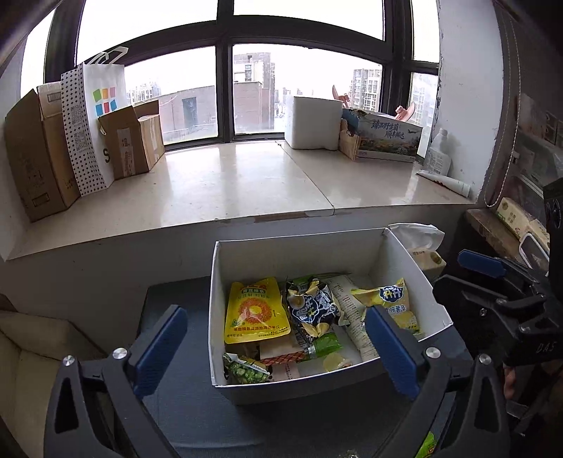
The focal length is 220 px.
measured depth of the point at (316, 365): 267 mm
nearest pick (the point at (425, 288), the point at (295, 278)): the point at (425, 288)
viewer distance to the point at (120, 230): 311 mm
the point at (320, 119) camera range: 598 mm
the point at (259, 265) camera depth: 344 mm
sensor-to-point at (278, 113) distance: 756 mm
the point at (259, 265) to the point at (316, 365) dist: 178 mm
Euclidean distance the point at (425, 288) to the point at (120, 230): 503 mm
